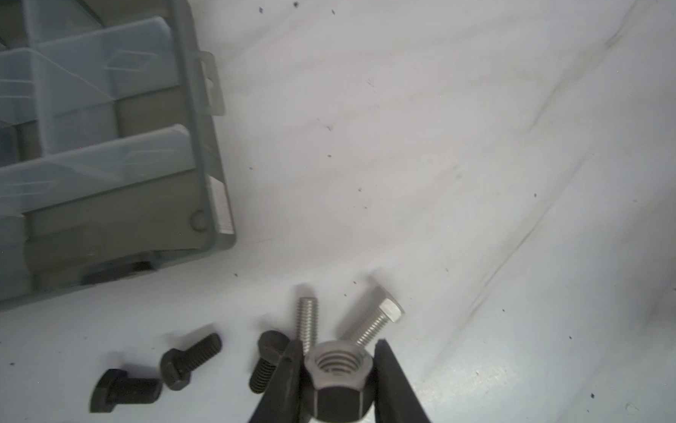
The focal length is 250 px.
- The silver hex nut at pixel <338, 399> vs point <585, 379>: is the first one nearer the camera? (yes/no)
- yes
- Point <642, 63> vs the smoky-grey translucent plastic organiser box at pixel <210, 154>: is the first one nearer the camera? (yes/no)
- no
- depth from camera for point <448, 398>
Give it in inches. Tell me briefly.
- From the viewpoint of this photo, point <448, 398> is 7.2 inches away.
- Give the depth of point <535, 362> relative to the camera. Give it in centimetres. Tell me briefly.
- The estimated depth of point <535, 362> from the camera is 18.7 centimetres.
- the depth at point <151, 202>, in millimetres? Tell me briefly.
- Point <151, 202> sits 190 millimetres from the camera.
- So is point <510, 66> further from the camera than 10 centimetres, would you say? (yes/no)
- yes
